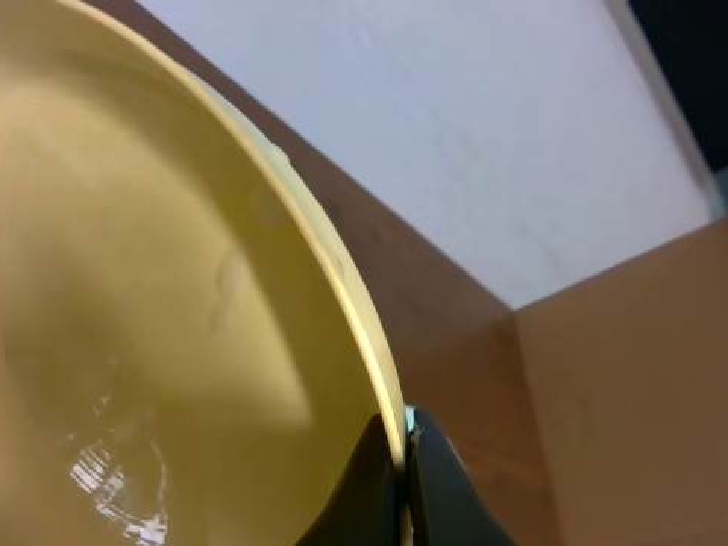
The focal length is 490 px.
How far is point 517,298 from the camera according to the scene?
915mm

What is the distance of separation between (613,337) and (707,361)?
13.7cm

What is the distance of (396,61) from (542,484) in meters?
0.614

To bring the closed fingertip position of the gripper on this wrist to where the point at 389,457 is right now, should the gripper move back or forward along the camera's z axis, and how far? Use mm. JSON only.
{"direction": "back", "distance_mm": 21}

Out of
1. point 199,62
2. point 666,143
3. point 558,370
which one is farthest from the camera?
point 558,370

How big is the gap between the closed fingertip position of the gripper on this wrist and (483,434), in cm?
59.9

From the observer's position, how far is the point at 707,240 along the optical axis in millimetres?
745

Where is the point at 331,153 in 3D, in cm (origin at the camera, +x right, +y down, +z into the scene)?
(-4.2, -15.9, 65.9)

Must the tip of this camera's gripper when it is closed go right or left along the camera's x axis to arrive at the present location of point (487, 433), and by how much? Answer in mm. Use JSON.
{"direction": "right", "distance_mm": 163}

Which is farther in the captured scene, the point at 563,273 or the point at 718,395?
the point at 563,273

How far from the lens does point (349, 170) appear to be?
0.683m

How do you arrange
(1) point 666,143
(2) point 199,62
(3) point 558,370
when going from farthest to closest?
(3) point 558,370
(1) point 666,143
(2) point 199,62

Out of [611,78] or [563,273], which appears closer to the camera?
[611,78]

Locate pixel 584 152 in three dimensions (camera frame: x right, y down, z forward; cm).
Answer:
(30.7, -16.7, 66.5)

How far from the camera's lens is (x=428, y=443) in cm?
7.6

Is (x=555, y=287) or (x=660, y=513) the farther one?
(x=555, y=287)

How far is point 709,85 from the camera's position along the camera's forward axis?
59.1 cm

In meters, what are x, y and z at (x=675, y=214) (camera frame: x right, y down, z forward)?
(0.496, -0.093, 0.753)

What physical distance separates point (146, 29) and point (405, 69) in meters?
0.276

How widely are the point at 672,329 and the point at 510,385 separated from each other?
10.15 inches

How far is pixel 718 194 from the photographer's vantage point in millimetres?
723

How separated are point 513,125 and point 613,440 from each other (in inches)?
18.74

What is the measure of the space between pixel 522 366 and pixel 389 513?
85.2cm

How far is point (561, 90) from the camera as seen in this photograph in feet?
1.949

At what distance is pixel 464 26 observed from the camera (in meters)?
0.533

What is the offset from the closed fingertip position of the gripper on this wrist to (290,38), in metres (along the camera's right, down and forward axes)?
(-0.083, -0.288, 0.439)

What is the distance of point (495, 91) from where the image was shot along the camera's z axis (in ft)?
1.943
